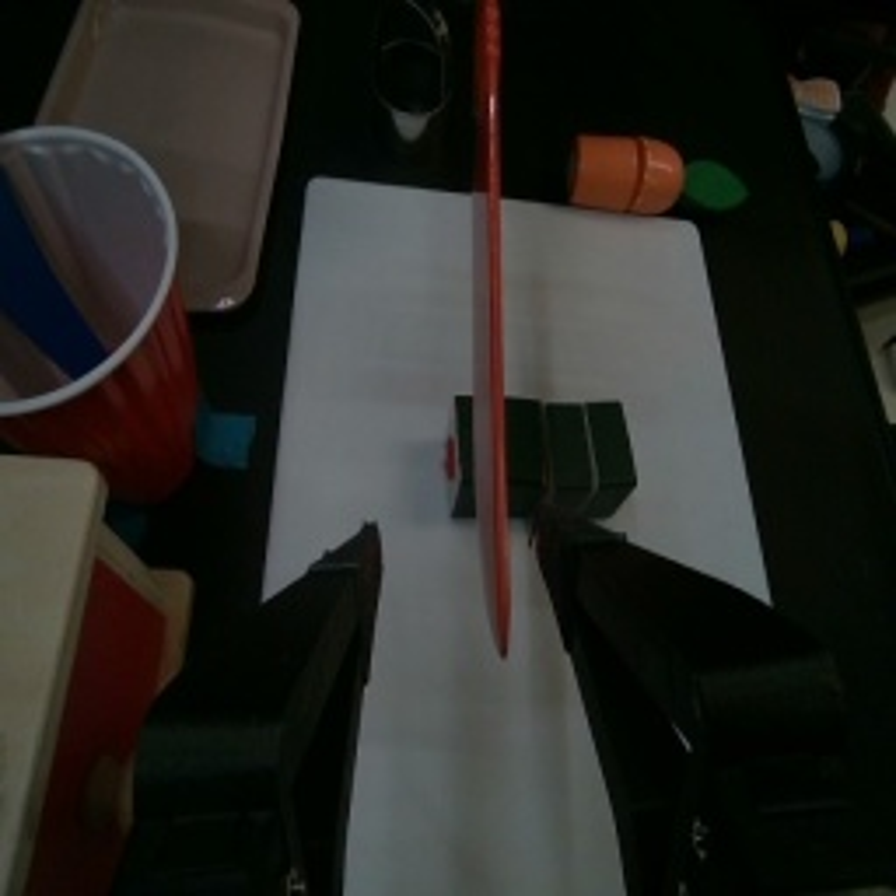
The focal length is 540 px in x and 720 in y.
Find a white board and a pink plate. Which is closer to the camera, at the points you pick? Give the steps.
White board: pixel (386, 316), depth ≈ 36.0 cm
Pink plate: pixel (155, 71), depth ≈ 40.4 cm
Comparison: 36.0 < 40.4
Closer to the camera: white board
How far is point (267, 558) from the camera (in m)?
0.303
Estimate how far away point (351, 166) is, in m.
0.397
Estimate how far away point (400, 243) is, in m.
0.379
